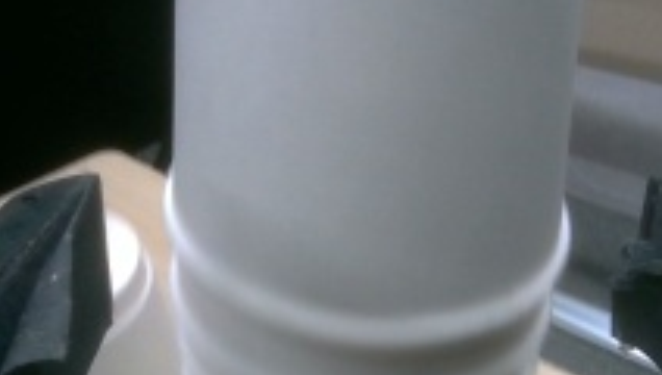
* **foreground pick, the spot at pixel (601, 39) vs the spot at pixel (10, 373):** spot at pixel (10, 373)
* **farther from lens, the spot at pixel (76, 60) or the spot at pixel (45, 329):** spot at pixel (76, 60)
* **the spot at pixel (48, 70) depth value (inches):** 35.4
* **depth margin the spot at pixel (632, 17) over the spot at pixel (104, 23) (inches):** 24.0
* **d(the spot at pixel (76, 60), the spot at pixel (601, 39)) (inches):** 48.6
